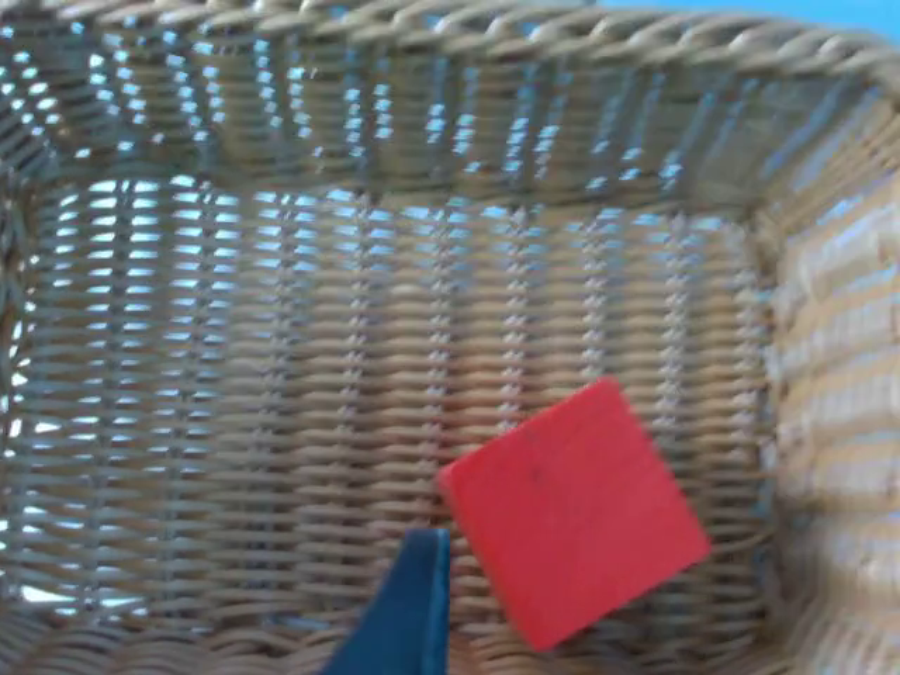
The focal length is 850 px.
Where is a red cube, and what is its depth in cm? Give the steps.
Location: (570, 509)
Endpoints: (482, 566), (663, 461)
Apparent span = √((663 - 482)² + (566 - 461)²) = 209 px
Physical span ≈ 5.0 cm
Depth = focal length × physical span / apparent span = 850 × 5.0 / 209 = 20.3 cm
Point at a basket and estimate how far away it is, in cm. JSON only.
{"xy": [324, 239], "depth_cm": 26.9}
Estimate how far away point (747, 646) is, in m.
0.26
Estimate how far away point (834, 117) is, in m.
0.24
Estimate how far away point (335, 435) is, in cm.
25.8
